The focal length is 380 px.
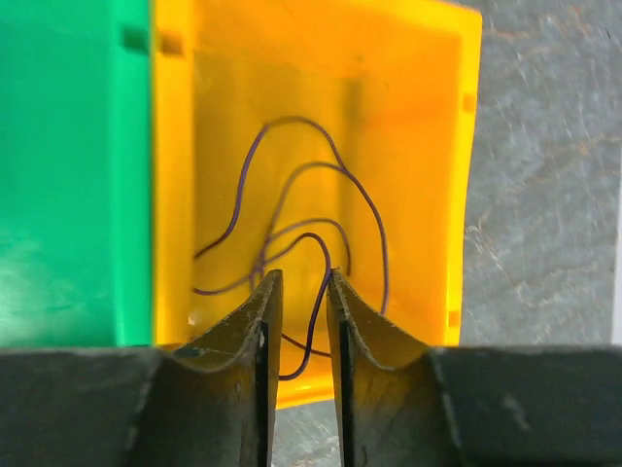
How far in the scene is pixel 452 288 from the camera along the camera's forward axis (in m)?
0.157

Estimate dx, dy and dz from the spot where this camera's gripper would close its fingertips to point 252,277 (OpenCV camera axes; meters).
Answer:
(-0.028, 0.005, 0.053)

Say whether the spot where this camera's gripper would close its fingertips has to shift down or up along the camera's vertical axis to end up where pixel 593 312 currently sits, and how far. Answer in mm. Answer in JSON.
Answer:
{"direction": "down", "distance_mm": 51}

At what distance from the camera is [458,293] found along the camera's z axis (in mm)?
159

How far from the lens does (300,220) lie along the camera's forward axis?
0.209 m

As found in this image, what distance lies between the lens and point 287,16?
142mm

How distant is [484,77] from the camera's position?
9.98 inches

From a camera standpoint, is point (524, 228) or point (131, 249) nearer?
point (131, 249)

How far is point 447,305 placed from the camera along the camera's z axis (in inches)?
6.14

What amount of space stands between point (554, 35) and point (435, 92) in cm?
19.9

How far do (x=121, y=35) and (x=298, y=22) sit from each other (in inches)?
2.76

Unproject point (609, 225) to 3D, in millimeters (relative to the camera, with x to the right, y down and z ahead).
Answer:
(262, -8, 327)

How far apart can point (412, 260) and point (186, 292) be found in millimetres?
101

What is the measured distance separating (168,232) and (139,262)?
12mm

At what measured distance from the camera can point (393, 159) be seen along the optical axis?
18.1cm

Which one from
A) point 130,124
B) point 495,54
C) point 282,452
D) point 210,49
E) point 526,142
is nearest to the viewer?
point 130,124

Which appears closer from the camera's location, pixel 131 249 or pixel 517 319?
pixel 131 249

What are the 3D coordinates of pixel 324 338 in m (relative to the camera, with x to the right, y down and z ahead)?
(0.009, 0.060, 0.218)

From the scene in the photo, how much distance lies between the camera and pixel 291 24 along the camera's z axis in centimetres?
14.9

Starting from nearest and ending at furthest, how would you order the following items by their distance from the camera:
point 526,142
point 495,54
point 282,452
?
point 282,452 → point 495,54 → point 526,142

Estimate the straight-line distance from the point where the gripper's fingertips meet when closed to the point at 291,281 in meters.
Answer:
0.062

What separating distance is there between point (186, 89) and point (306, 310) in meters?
0.140

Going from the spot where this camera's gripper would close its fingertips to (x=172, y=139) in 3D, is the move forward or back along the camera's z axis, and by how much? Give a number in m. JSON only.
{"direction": "back", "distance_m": 0.038}

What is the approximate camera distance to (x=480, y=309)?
0.274m

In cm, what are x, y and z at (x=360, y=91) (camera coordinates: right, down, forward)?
(2.7, -7.6, 20.2)

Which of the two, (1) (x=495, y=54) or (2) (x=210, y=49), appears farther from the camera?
(1) (x=495, y=54)

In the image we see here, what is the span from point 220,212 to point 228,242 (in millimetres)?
16
